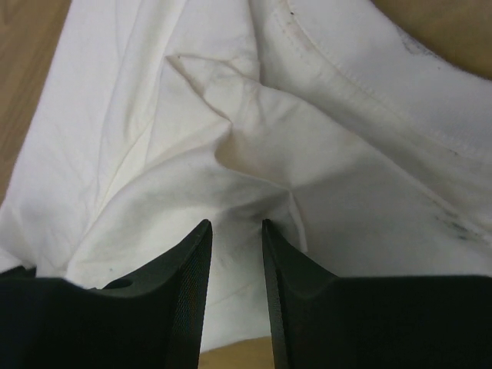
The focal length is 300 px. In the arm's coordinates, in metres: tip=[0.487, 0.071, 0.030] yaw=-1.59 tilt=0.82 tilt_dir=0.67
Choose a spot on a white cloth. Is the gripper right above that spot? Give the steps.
White cloth: at (166, 127)
Going straight down, the gripper lands at: (248, 218)
Gap right in the picture ~ -0.052 m
Gap up in the picture ~ 0.046 m
Picture right, in the arm's axes = (cos(yaw), sin(yaw)) = (cos(-1.59), sin(-1.59)) = (-0.019, -1.000)
Picture up, in the arm's axes = (-sin(yaw), cos(yaw)) = (1.000, -0.019)
Move = gap right * picture right + gap up * picture up = -0.052 * (-0.019, -1.000) + 0.046 * (1.000, -0.019) = (0.047, 0.051) m
Target = tip + move = (0.487, 0.071) + (0.047, 0.051) = (0.534, 0.122) m
Distance to move = sqrt(0.047**2 + 0.051**2) = 0.069 m
Lined up (within 0.02 m)? 0.069 >= 0.02, so no
